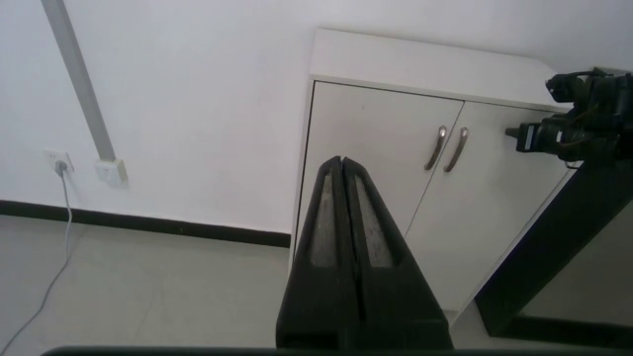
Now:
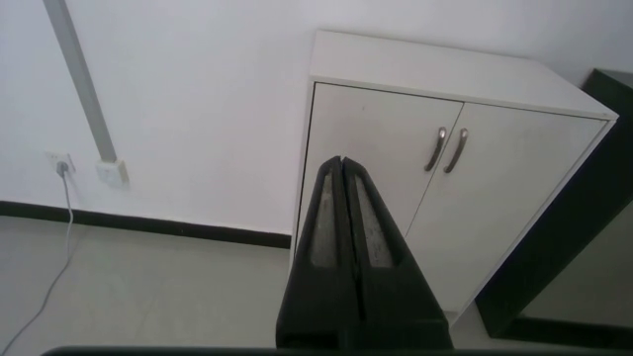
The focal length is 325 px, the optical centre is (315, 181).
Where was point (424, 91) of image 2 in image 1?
[425, 90]
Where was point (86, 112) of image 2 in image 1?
[85, 111]
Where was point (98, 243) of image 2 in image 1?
[97, 243]
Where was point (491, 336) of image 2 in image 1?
[490, 335]
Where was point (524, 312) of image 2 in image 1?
[524, 311]
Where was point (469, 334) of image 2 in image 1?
[469, 333]
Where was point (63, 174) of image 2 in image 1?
[62, 173]
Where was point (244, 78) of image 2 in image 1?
[244, 77]
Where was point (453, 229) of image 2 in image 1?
[453, 229]
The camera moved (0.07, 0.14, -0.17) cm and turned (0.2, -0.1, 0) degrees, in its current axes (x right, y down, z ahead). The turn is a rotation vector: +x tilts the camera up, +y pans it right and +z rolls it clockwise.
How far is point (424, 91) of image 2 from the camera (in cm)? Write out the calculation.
Same point in image 1: (425, 90)
Lens distortion: small
With the camera's turn undone = (425, 90) rotated by (-0.2, 0.1, 0) degrees = (426, 91)
Parallax in x = 426 - 424 = 2 px, too small to triangulate
Depth: about 48.9 cm
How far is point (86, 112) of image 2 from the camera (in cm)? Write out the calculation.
Same point in image 1: (85, 111)
Lens distortion: small
With the camera's turn undone = (85, 111) rotated by (-0.2, 0.1, 0) degrees = (86, 112)
Parallax in x = 86 - 86 = 0 px, too small to triangulate
Depth: about 82.5 cm
